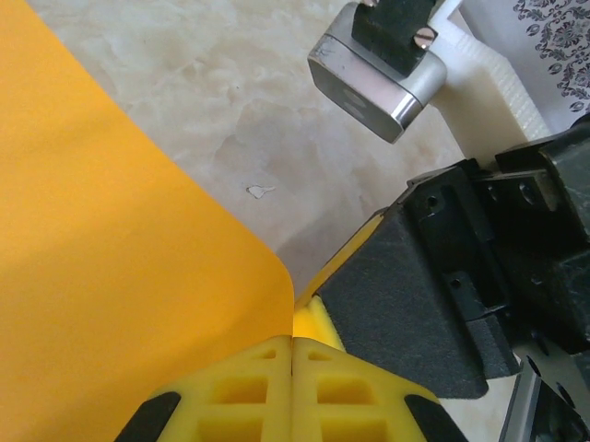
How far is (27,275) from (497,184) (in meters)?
0.143

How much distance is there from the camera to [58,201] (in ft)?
0.412

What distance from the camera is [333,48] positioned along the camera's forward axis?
0.372 ft

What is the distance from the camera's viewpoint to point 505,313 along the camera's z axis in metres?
0.105

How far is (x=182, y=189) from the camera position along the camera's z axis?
0.510 feet

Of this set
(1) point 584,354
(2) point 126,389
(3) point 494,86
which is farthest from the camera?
(2) point 126,389

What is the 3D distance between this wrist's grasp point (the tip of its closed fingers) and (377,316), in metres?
0.029

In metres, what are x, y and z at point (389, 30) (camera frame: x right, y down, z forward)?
(0.028, -0.054, 0.101)

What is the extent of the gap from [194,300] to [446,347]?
0.092m

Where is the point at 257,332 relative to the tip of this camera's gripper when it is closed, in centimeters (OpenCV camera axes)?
(-1.4, 1.2, 6.0)

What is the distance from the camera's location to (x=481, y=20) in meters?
0.497

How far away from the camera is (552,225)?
8.3cm

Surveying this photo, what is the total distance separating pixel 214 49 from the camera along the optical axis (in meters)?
0.192

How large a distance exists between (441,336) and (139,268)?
0.105 metres

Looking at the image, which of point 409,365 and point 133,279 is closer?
point 409,365

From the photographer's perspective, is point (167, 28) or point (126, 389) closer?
point (126, 389)

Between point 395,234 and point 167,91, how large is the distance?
0.125 meters

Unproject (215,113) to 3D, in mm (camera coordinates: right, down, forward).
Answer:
(-36, -55, 179)

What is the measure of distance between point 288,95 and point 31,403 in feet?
0.608

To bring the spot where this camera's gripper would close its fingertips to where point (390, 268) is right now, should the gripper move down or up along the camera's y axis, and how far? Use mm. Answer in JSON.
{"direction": "up", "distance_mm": 22}

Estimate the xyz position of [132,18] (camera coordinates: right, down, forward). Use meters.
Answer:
(-0.073, -0.096, 0.168)

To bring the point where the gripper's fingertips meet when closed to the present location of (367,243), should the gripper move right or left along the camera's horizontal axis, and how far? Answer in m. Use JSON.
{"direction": "right", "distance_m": 0.022}

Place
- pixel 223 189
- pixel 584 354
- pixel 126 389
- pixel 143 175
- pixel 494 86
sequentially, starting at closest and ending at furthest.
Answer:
pixel 584 354, pixel 494 86, pixel 126 389, pixel 143 175, pixel 223 189

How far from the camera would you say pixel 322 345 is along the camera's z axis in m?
0.084

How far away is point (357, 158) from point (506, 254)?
0.484ft

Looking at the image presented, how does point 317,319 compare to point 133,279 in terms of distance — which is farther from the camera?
point 133,279

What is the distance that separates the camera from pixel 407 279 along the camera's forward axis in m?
0.103
